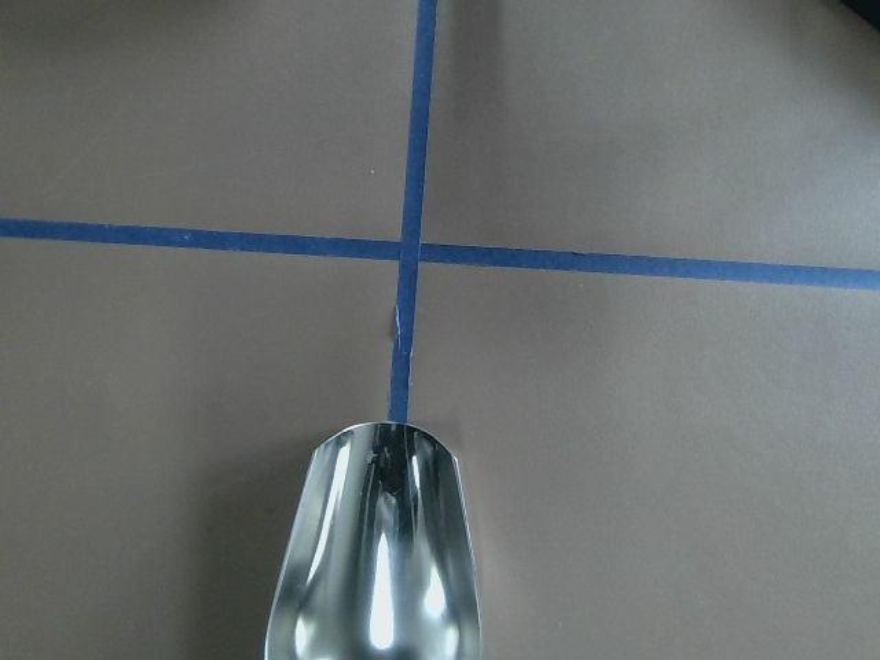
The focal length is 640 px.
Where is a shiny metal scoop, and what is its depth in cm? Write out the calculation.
Location: (377, 583)
Opposite edges: (290, 541), (469, 541)
Size in pixels = 469 - 290 = 179 px
True size ~ 8.6 cm
Depth = focal length * true size / size in pixels = 640 * 8.6 / 179 = 30.7 cm
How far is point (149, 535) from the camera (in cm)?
32.9
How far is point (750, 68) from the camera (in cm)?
33.7
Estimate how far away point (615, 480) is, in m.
0.327
